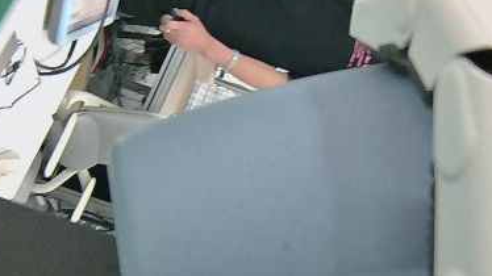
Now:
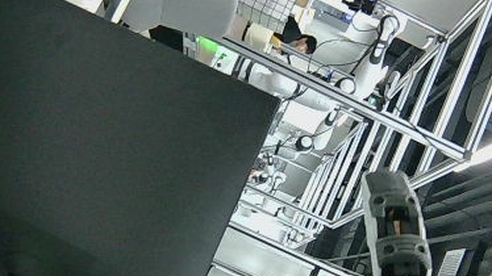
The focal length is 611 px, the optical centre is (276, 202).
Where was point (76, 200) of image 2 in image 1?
out of view
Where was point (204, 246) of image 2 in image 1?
out of view
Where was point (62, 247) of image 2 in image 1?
out of view
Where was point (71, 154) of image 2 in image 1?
out of view
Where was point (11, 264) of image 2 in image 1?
out of view
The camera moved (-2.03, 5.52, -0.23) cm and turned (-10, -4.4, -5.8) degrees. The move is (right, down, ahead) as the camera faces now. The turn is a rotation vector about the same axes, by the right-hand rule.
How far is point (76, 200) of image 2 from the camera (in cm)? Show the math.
In image 1: out of view, so can't triangulate
Depth by eye: about 57.2 cm
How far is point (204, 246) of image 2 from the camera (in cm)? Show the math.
In image 1: out of view, so can't triangulate
Depth by eye: about 56.5 cm
